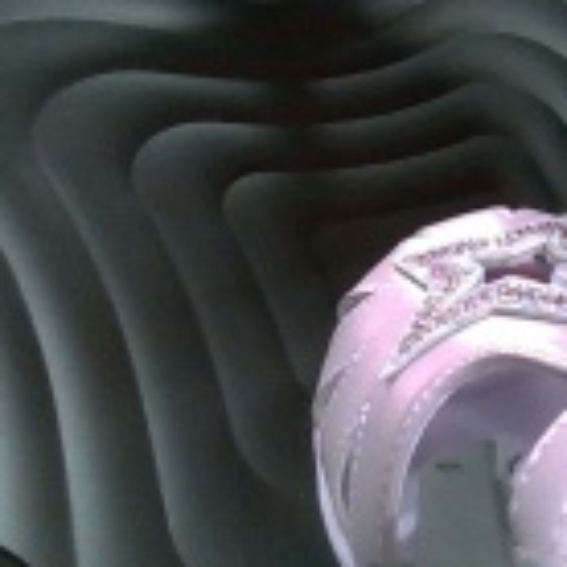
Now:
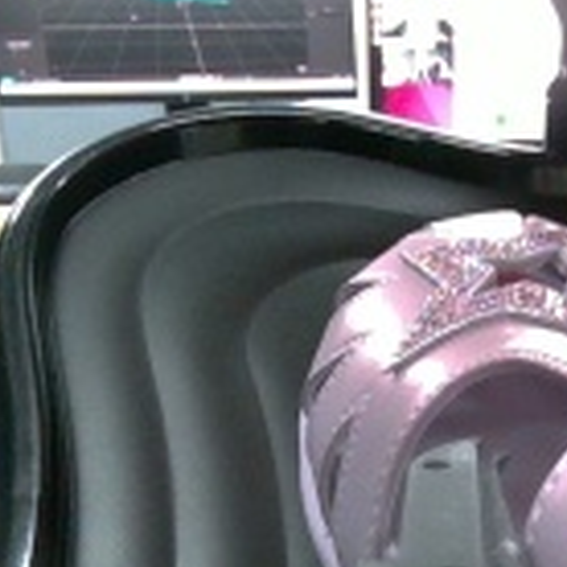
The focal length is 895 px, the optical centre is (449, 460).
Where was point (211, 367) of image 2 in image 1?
[12, 175]
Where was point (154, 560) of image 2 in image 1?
[17, 329]
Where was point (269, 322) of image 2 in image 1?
[50, 132]
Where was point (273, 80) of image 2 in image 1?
out of view
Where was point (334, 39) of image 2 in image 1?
out of view
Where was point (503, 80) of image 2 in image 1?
out of view
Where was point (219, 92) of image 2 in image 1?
out of view
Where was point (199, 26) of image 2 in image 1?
out of view
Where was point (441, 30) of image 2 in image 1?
out of view
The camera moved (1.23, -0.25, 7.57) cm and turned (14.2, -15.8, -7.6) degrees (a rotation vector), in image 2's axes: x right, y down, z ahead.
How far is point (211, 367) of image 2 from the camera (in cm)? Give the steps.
In image 1: (12, 175)
Lens distortion: small
Without the rotation = (12, 175) rotated by (-14.2, 15.8, 7.6) degrees = (323, 387)
Disparity in x = 323 - 211 = 112 px
Pixels from centre = 323 - 449 = -126 px
Depth = (focal length × move right - pixels from centre × move ahead) / disparity = (895 × 1.23 - (-126) × 7.57) / 112 = (1100.85 - (-953.82)) / 112 = 2054.67 / 112 = 18.3 cm
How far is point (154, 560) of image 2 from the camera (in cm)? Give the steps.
In image 1: (17, 329)
Lens distortion: small
Without the rotation = (17, 329) rotated by (-14.2, 15.8, 7.6) degrees = (300, 519)
Disparity in x = 300 - 154 = 146 px
Pixels from centre = 300 - 449 = -149 px
Depth = (focal length × move right - pixels from centre × move ahead) / disparity = (895 × 1.23 - (-149) × 7.57) / 146 = (1100.85 - (-1127.93)) / 146 = 2228.78 / 146 = 15.3 cm
